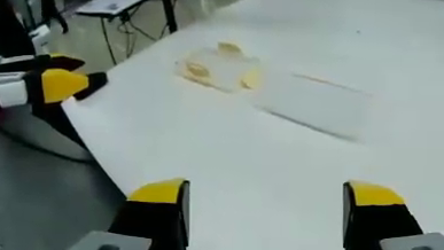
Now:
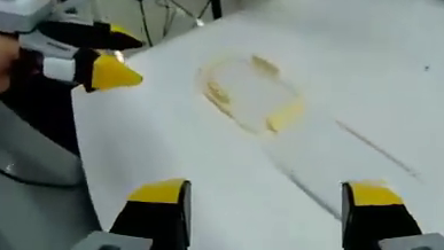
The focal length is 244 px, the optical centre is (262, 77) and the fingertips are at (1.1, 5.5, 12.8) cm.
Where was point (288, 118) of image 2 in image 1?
[259, 77]
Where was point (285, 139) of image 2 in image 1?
[261, 92]
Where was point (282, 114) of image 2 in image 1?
[253, 75]
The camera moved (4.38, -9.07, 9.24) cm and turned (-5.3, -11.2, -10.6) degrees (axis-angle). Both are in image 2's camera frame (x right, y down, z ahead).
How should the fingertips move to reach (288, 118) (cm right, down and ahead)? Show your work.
Same point in image 1: (259, 77)
Lens distortion: small
With the camera's turn undone = (259, 77) rotated by (5.3, 11.2, 10.6) degrees = (309, 58)
Disparity in y = 58 − 118 = -60 px
Pixels from centre = 58 − 77 = -19 px
Depth = (focal length × move down − pixels from centre × move ahead) ÷ disparity = (244 × (-9.07) − (-19) × 9.24) ÷ (-60) = (-2213.08 − (-175.56)) ÷ (-60) = -2037.52 ÷ (-60) = 34.0 cm
Right of the camera ≈ 3.7 cm
Down from the camera ≈ 5.8 cm
From the fingertips = (right, down, depth) − fingertips = (3.7, 5.8, 34.0) − (1.1, 5.5, 12.8) = (2.6, 0.3, 21.2) cm
Would closing now pinch that exact spot? no
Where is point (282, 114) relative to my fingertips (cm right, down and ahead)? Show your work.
Same point in image 1: (253, 75)
Lens distortion: small
With the camera's turn undone = (253, 75) rotated by (5.3, 11.2, 10.6) degrees = (304, 55)
Disparity in y = 55 − 114 = -59 px
Pixels from centre = 55 − 77 = -22 px
Depth = (focal length × move down − pixels from centre × move ahead) ÷ disparity = (244 × (-9.07) − (-22) × 9.24) ÷ (-59) = (-2213.08 − (-203.28)) ÷ (-59) = -2009.8 ÷ (-59) = 34.1 cm
Right of the camera = (x − centre x) × depth ÷ focal length = (282 − 262) × 34.1 ÷ 244 = 2.8 cm
Down from the camera = (y − centre y) × depth ÷ focal length = (114 − 77) × 34.1 ÷ 244 = 5.2 cm
From the fingertips = (right, down, depth) − fingertips = (2.8, 5.2, 34.1) − (1.1, 5.5, 12.8) = (1.7, -0.3, 21.3) cm
Would closing now pinch that exact spot? no
